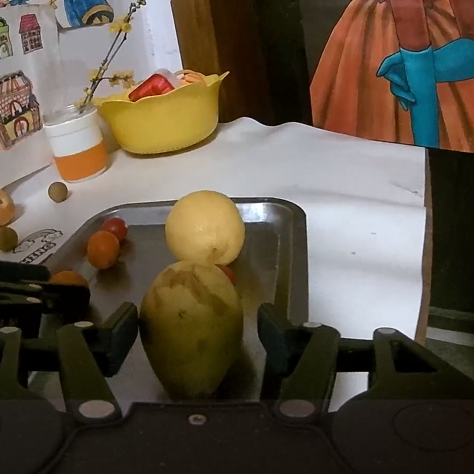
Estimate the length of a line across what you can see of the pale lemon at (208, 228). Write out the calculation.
Physical span ≈ 5.6 cm
Opposite edges: (165, 222), (245, 233)
Span in the image = √((245 - 165)² + (233 - 222)²) = 81 px
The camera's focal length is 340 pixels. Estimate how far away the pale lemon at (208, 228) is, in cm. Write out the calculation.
Distance = focal length × physical span / span in the image = 340 × 5.6 / 81 = 23.5 cm
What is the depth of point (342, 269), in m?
0.22
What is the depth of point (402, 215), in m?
0.25
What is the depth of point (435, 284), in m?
0.76
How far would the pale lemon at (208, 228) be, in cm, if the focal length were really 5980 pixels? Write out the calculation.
Distance = focal length × physical span / span in the image = 5980 × 5.6 / 81 = 413.4 cm
